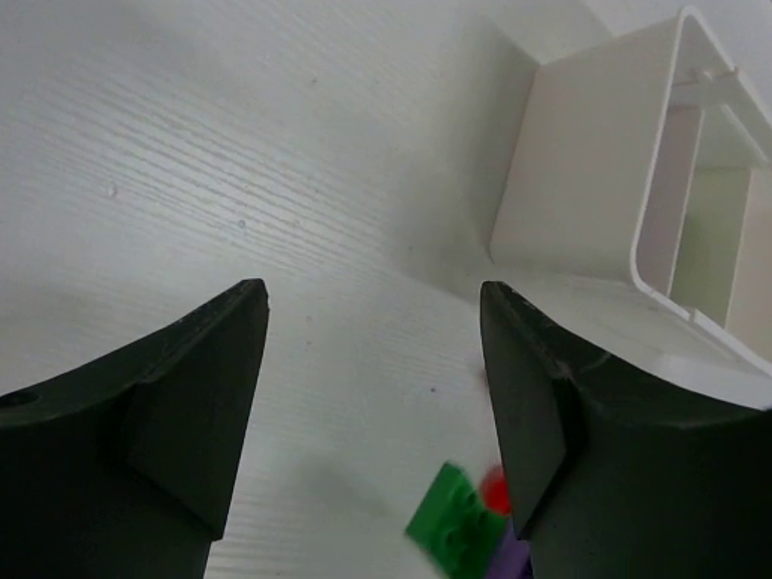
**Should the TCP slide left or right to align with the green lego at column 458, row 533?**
Right

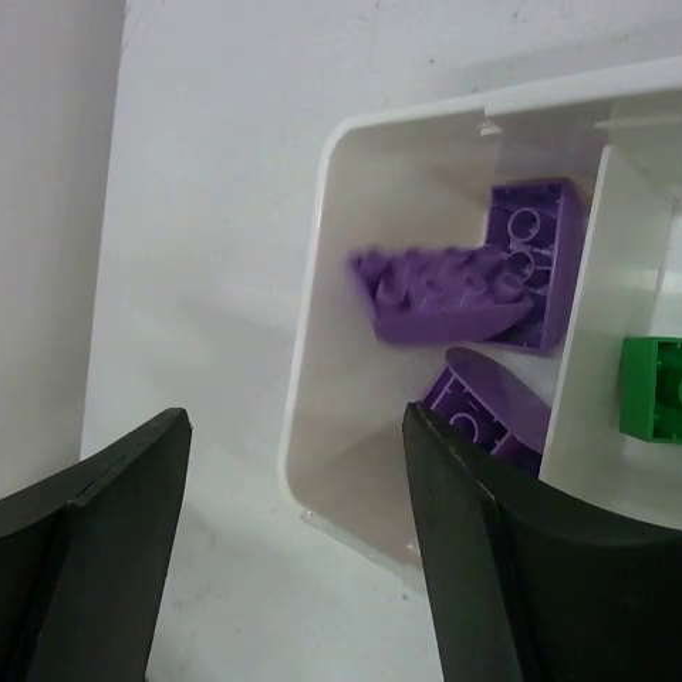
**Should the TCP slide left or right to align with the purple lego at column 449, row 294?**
Right

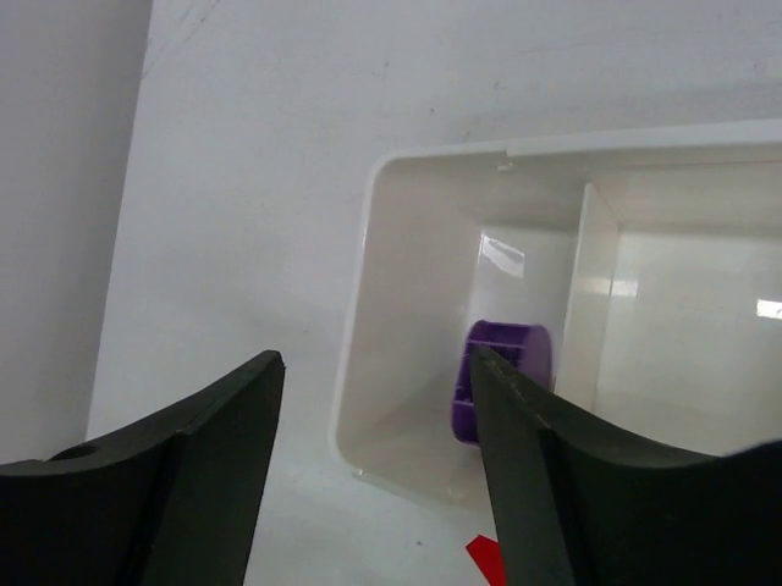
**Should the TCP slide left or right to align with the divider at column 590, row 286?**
Right

